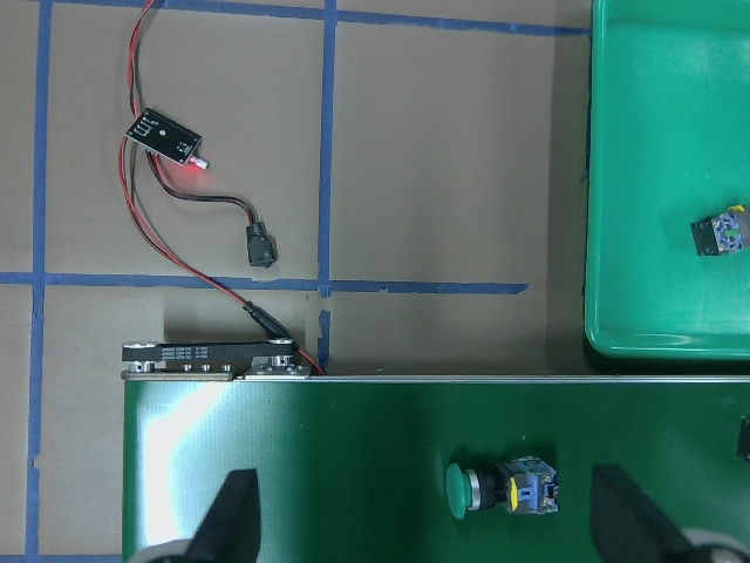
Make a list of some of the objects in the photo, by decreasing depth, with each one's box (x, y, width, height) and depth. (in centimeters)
1. green plastic tray: [585, 0, 165, 359], 51.1 cm
2. black cable connector: [243, 301, 50, 39], 47.1 cm
3. black cable connector: [246, 222, 31, 45], 46.4 cm
4. black circuit board: [125, 108, 77, 56], 45.1 cm

